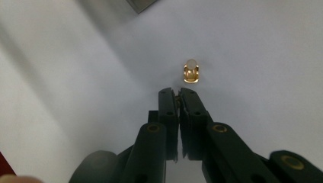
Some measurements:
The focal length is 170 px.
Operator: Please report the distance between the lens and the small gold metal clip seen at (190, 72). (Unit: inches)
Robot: 4.2 inches
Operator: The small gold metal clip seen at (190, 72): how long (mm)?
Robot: 15 millimeters
